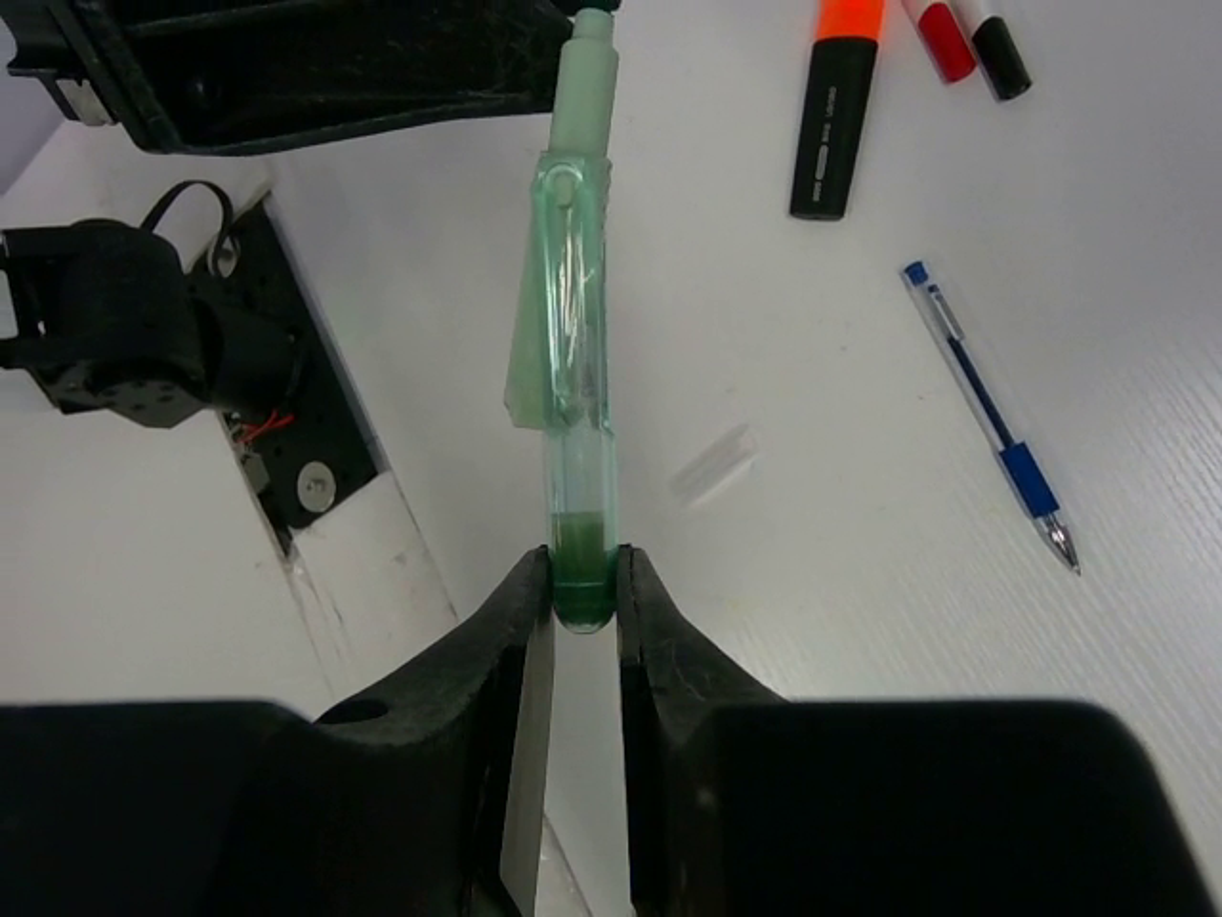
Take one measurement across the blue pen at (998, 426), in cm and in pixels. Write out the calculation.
Actual span ≈ 13.7 cm
Opposite edges: (911, 264), (1077, 574)
Apparent span = √((1077 - 911)² + (574 - 264)²) = 352 px
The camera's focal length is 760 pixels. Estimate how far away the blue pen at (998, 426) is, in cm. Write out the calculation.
Distance from the camera = focal length · actual span / apparent span = 760 · 13.7 / 352 = 29.6 cm
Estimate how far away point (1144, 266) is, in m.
0.279
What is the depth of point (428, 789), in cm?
4.8
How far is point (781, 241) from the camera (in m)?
0.337
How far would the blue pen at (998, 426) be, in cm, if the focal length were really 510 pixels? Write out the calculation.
Distance from the camera = focal length · actual span / apparent span = 510 · 13.7 / 352 = 19.8 cm
